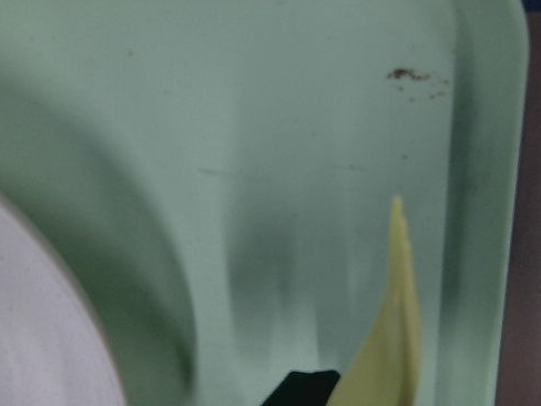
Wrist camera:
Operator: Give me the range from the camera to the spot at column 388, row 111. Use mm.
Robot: 146 mm
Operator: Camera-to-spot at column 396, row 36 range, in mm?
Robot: 140 mm
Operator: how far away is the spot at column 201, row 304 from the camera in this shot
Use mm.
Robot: 159 mm
